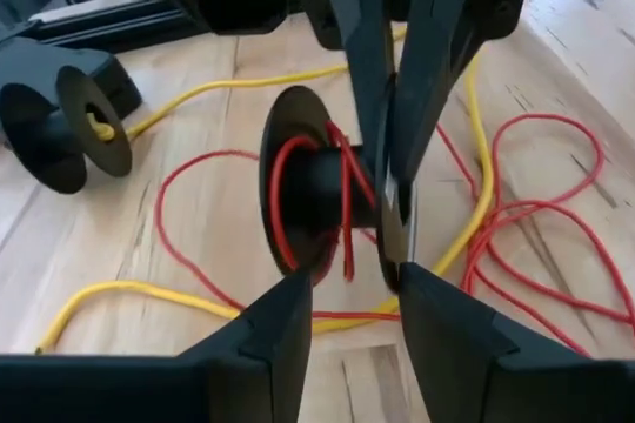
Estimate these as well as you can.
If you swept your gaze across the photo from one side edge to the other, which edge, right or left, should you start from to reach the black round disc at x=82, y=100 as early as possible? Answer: Left
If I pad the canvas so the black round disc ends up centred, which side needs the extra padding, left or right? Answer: Left
